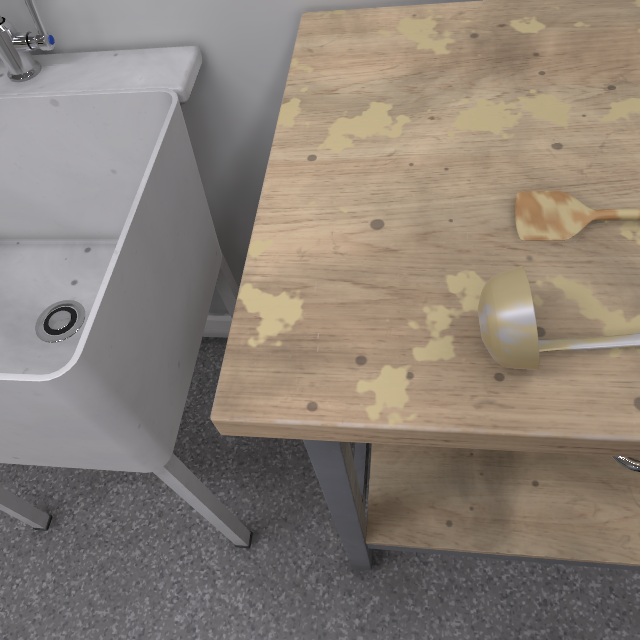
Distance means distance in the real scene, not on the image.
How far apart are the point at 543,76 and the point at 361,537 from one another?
2.541 ft

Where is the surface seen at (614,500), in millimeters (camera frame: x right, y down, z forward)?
(526, 323, 1052)

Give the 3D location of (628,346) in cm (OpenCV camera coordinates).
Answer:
(25.9, 2.2, 49.4)

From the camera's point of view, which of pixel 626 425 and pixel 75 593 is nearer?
pixel 626 425

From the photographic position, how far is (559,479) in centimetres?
108.5

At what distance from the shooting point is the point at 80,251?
1140mm

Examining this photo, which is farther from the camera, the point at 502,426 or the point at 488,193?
the point at 488,193

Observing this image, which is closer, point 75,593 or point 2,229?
point 2,229

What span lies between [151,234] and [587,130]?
54.4 cm

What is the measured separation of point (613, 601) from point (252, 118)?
1.17m

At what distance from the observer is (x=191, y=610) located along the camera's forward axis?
126.8 cm

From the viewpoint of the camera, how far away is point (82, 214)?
43.18 inches

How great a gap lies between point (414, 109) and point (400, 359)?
0.35 meters

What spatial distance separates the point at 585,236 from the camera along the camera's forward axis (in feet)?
1.87

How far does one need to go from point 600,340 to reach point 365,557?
817mm

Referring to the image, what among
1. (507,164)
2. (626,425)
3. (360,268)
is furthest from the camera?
(507,164)

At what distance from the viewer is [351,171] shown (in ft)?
2.17

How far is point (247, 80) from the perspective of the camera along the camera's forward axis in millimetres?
975

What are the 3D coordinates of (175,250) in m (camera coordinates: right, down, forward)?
(-0.214, -0.103, 0.872)

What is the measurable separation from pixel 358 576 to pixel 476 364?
91.5 cm

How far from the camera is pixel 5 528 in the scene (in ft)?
4.67

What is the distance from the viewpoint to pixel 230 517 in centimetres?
120.3

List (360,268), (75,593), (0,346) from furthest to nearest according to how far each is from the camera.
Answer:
(75,593)
(0,346)
(360,268)
